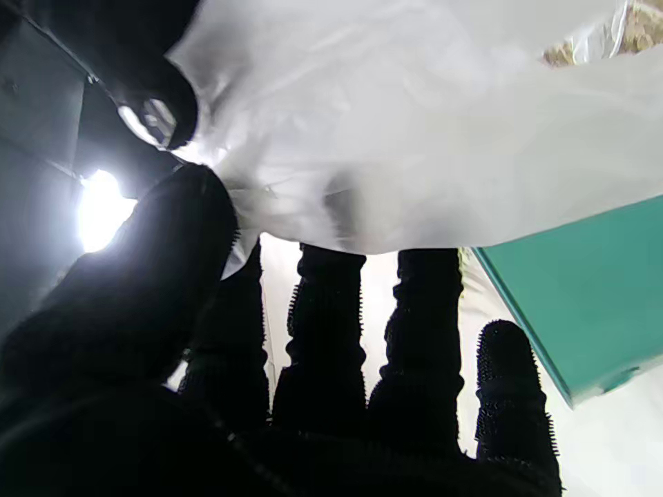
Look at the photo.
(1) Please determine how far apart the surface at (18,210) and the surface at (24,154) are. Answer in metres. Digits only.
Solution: 0.50
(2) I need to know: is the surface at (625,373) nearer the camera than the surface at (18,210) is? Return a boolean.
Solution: True
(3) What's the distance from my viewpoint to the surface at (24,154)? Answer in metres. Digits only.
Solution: 2.63
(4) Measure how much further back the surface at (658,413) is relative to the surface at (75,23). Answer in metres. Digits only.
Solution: 0.39
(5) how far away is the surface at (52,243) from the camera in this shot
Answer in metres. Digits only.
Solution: 2.56
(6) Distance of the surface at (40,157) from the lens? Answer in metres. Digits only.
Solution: 2.73
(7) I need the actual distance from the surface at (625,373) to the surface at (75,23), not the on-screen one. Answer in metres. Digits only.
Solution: 0.37
